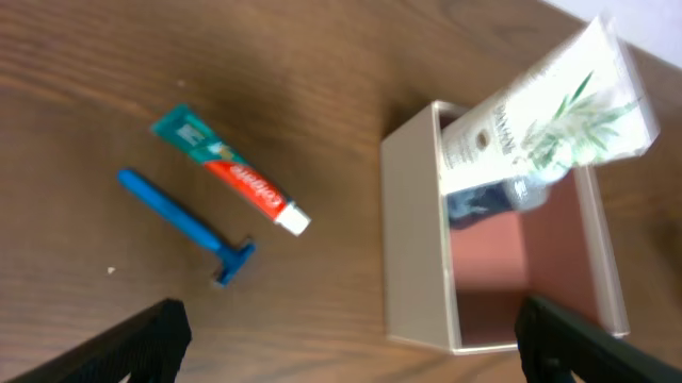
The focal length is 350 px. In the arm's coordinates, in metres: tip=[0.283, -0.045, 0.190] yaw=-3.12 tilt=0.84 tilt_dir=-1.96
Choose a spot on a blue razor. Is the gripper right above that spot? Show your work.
Blue razor: pixel (182, 214)
Going straight down, the gripper lands at: (235, 302)
Offset right in the image ≈ -0.048 m
Offset up in the image ≈ 0.063 m
Image right, in the arm's axes = (cos(yaw), sin(yaw)) = (cos(-3.12), sin(-3.12)) = (-1.000, -0.022)
Image up, in the arm's axes = (-sin(yaw), cos(yaw)) = (0.022, -1.000)
Move = offset right × image right + offset up × image up = -0.048 × (-1.000, -0.022) + 0.063 × (0.022, -1.000) = (0.049, -0.062) m
Goal = tip + move = (0.283, -0.045) + (0.049, -0.062) = (0.332, -0.107) m
Length of the move = √(0.049² + (-0.062)²) = 0.079 m
Lined up (within 0.02 m)? 0.079 ≥ 0.02, so no
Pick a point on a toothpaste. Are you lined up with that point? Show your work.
Toothpaste: pixel (230, 169)
Going straight down, the gripper lands at: (235, 302)
Offset right in the image ≈ -0.017 m
Offset up in the image ≈ 0.103 m
Image right, in the arm's axes = (cos(yaw), sin(yaw)) = (cos(-3.12), sin(-3.12)) = (-1.000, -0.022)
Image up, in the arm's axes = (-sin(yaw), cos(yaw)) = (0.022, -1.000)
Move = offset right × image right + offset up × image up = -0.017 × (-1.000, -0.022) + 0.103 × (0.022, -1.000) = (0.019, -0.103) m
Goal = tip + move = (0.283, -0.045) + (0.019, -0.103) = (0.302, -0.148) m
Length of the move = √(0.019² + (-0.103)²) = 0.105 m
Lined up (within 0.02 m)? 0.105 ≥ 0.02, so no
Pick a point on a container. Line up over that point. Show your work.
Container: pixel (415, 245)
Going straight down, the gripper lands at: (235, 302)
Offset right in the image ≈ 0.128 m
Offset up in the image ≈ 0.046 m
Image right, in the arm's axes = (cos(yaw), sin(yaw)) = (cos(-3.12), sin(-3.12)) = (-1.000, -0.022)
Image up, in the arm's axes = (-sin(yaw), cos(yaw)) = (0.022, -1.000)
Move = offset right × image right + offset up × image up = 0.128 × (-1.000, -0.022) + 0.046 × (0.022, -1.000) = (-0.127, -0.049) m
Goal = tip + move = (0.283, -0.045) + (-0.127, -0.049) = (0.156, -0.094) m
Length of the move = √((-0.127)² + (-0.049)²) = 0.136 m
Already lined up (within 0.02 m)? 0.136 ≥ 0.02, so no
